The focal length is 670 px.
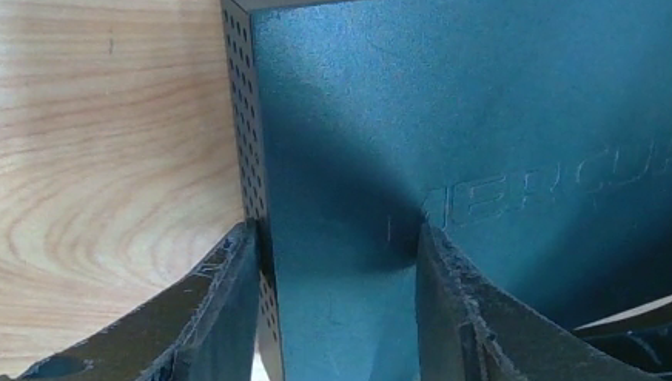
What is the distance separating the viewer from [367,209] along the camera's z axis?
0.141 meters

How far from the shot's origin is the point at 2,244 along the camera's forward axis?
142 mm

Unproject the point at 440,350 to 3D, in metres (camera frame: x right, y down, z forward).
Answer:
(0.017, 0.026, 0.108)

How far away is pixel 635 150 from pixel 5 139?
0.478 feet

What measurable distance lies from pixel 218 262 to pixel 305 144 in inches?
1.12

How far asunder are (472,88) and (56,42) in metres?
0.083

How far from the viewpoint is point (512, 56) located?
13.7 centimetres

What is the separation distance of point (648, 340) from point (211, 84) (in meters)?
0.131

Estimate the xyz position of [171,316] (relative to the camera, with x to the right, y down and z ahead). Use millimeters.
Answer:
(-23, 17, 94)

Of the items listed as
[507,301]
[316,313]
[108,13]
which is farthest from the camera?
[316,313]

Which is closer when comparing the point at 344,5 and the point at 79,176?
the point at 344,5

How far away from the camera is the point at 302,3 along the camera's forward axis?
117 millimetres

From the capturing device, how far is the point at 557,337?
8.8 cm

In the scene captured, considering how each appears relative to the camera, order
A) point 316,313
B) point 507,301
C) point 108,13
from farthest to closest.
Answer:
point 316,313, point 108,13, point 507,301

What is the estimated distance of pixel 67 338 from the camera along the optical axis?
15.8 cm

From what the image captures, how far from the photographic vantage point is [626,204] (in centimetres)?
17.5

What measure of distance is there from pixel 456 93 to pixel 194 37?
0.055 m

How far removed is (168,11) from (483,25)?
63 millimetres

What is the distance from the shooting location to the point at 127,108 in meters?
0.138

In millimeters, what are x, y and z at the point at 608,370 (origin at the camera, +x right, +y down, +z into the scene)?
(30, 20, 74)

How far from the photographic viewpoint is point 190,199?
153mm

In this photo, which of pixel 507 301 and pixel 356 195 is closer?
pixel 507 301

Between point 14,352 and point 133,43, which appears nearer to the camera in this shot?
point 133,43
